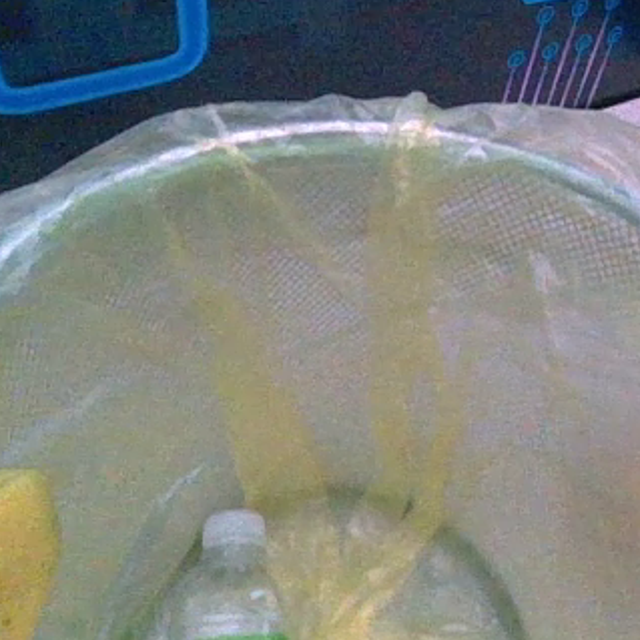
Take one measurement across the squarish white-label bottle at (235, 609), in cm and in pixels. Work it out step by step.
True span ≈ 5.2 cm
Edges: (171, 609), (279, 609)
Apparent span = 279 - 171 = 108 px
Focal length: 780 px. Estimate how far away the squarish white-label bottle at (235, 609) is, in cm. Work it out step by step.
Depth = focal length * true span / apparent span = 780 * 5.2 / 108 = 37.6 cm
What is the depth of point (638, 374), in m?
0.29
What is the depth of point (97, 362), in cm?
26.6
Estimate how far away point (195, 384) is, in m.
0.32
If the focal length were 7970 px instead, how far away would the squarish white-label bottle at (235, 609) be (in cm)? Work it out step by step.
Depth = focal length * true span / apparent span = 7970 * 5.2 / 108 = 383.7 cm
